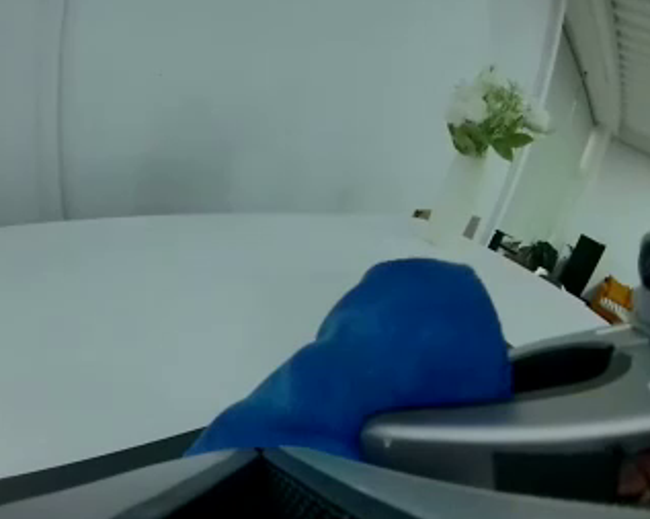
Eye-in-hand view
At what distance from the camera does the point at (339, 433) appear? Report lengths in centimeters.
10.9 cm

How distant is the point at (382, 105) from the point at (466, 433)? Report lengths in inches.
33.0 in

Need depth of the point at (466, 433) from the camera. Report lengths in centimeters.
7.3 cm

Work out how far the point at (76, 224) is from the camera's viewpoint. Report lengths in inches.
12.3 in

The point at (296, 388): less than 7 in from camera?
yes

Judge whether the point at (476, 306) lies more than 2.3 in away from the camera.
yes

